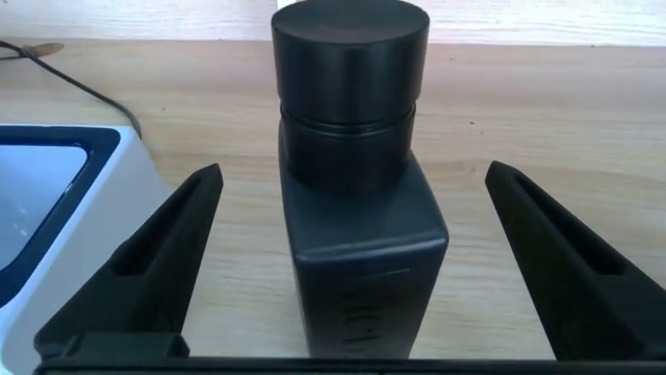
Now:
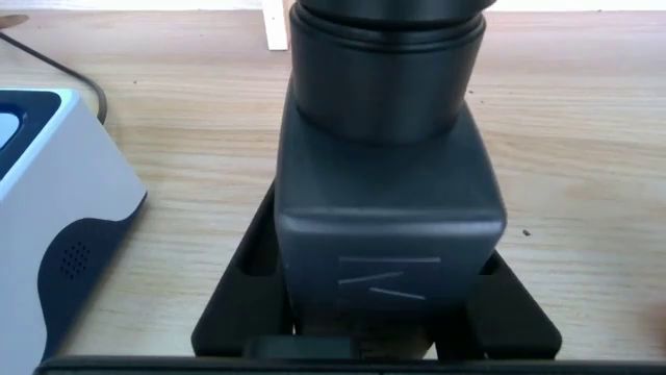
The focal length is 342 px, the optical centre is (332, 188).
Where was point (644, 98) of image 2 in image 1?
[629, 131]
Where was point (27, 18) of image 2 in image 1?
[63, 46]
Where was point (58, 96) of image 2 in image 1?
[118, 132]
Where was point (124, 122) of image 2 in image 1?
[156, 147]
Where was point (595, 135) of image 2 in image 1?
[584, 166]
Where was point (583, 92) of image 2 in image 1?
[574, 124]
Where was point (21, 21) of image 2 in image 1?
[57, 49]
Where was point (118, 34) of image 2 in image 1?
[146, 63]
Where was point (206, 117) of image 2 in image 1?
[230, 143]
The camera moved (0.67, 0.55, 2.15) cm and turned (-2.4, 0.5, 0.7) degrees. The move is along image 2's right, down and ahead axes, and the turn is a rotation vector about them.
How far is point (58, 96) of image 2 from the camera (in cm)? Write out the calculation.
In image 1: (118, 132)
Lens distortion: small
Corrected for the turn = (118, 132) rotated by (2.4, -0.5, -0.7) degrees = (111, 120)
Disparity in x = 111 - 58 = 53 px
Pixels from centre = 111 - 332 = -221 px
Depth = (focal length * move right - pixels from centre * move ahead) / disparity = (342 * 0.67 - (-221) * 2.15) / 53 = (229.14 - (-475.15)) / 53 = 704.29 / 53 = 13.3 cm
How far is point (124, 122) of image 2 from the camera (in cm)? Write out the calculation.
In image 1: (156, 147)
Lens distortion: small
Corrected for the turn = (156, 147) rotated by (2.4, -0.5, -0.7) degrees = (151, 134)
Disparity in x = 151 - 124 = 27 px
Pixels from centre = 151 - 332 = -181 px
Depth = (focal length * move right - pixels from centre * move ahead) / disparity = (342 * 0.67 - (-181) * 2.15) / 27 = (229.14 - (-389.15)) / 27 = 618.29 / 27 = 22.9 cm
